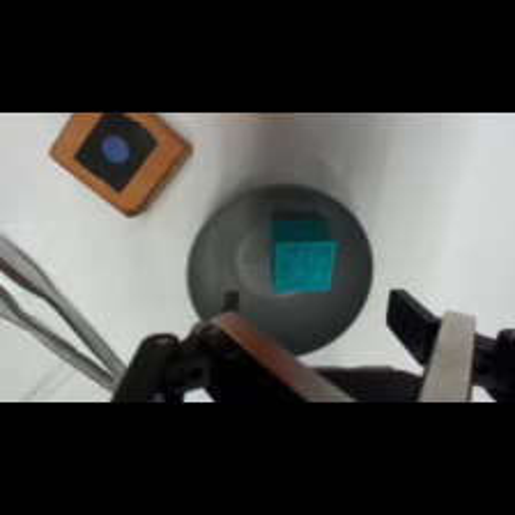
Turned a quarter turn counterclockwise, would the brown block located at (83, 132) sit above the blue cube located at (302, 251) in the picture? No.
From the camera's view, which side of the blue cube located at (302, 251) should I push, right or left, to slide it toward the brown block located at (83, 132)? Right.
